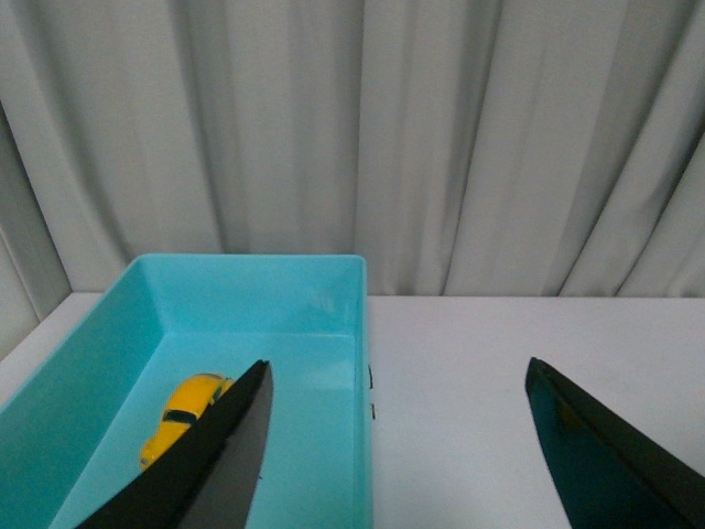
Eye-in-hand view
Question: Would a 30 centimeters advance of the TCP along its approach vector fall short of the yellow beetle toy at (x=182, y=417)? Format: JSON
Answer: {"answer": false}

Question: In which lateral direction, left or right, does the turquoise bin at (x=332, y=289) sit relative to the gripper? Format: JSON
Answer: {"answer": "left"}

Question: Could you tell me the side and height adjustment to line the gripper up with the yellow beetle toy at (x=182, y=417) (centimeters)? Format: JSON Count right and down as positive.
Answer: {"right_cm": -14.6, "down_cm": 21.1}

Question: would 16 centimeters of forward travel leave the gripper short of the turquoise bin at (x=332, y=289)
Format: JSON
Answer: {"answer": true}

